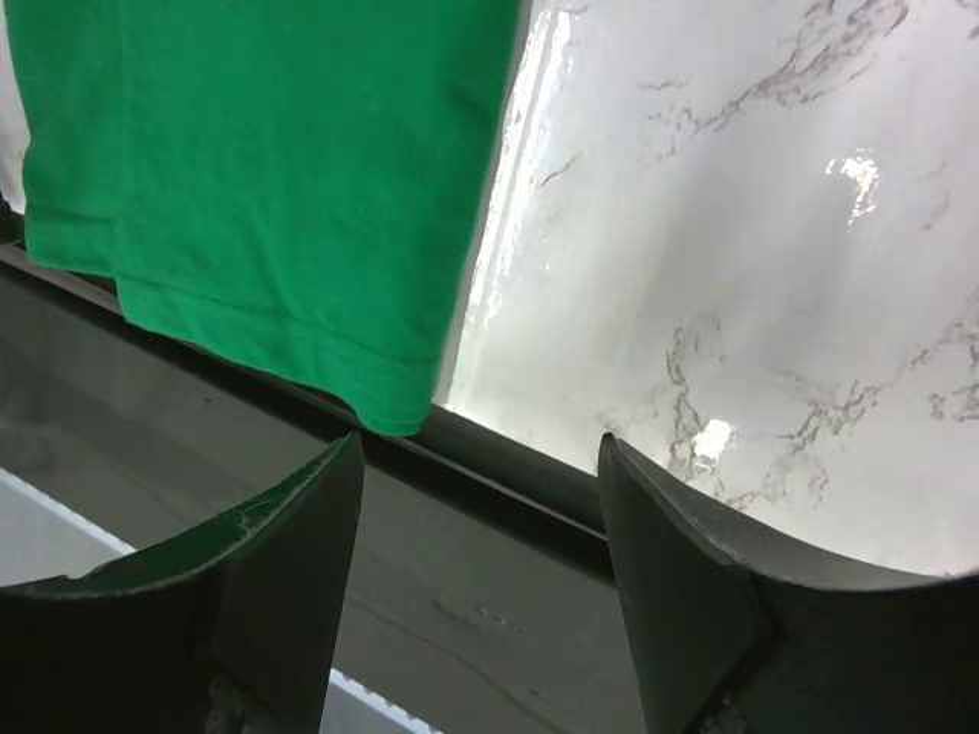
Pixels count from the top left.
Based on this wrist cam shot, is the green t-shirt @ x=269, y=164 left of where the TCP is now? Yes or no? Yes
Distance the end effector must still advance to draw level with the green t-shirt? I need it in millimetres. 75
